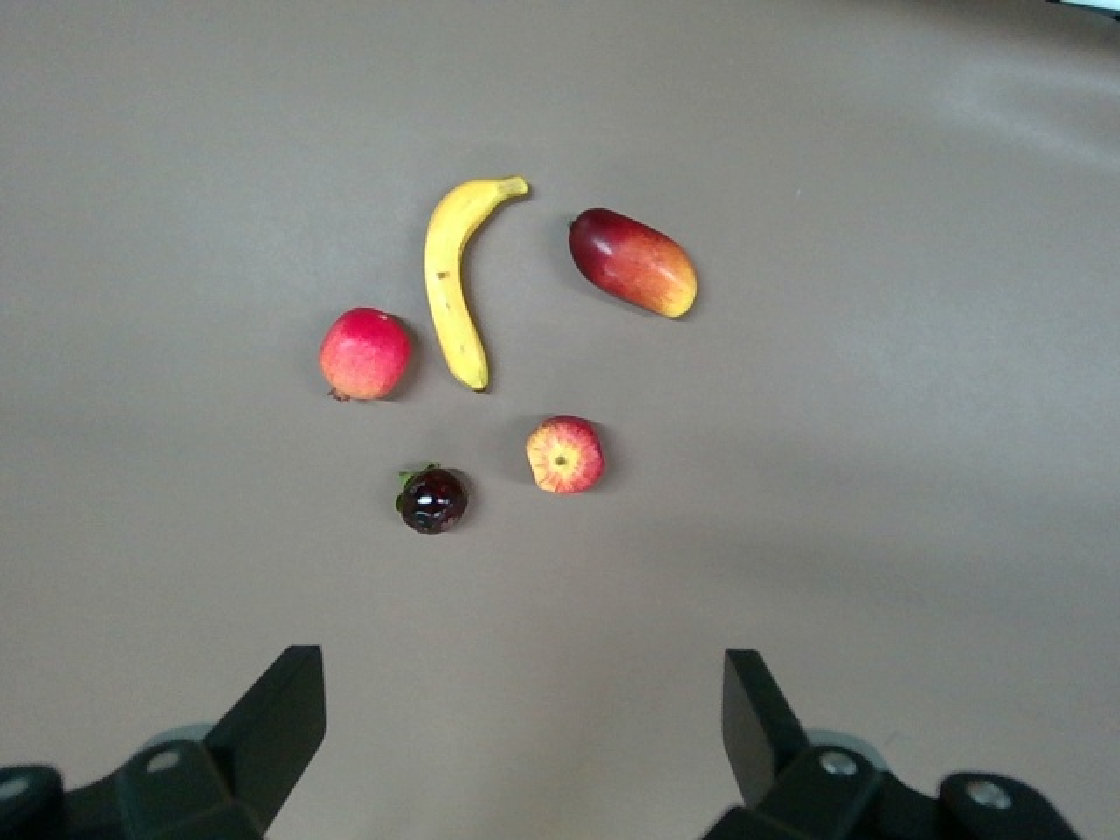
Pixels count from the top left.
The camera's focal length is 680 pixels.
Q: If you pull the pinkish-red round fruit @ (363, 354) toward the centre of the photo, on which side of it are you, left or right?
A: right
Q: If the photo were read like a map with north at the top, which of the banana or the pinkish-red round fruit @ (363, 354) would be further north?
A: the banana
